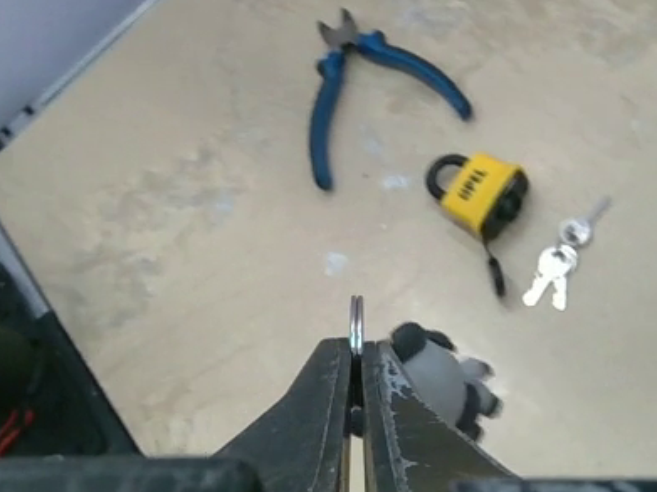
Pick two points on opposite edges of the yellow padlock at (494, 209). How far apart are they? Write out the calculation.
Physical size ~ 4.9 cm
Edges: (466, 229), (530, 186)
Apparent size = sqrt((530 - 466)**2 + (229 - 186)**2) = 77 px
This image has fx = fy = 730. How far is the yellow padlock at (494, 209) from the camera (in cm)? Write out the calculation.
Distance = focal length * physical size / apparent size = 730 * 4.9 / 77 = 46.5 cm
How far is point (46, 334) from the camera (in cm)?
54.2
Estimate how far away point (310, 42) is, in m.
0.589
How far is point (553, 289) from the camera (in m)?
0.437
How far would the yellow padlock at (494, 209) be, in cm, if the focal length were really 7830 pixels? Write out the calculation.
Distance = focal length * physical size / apparent size = 7830 * 4.9 / 77 = 498.3 cm
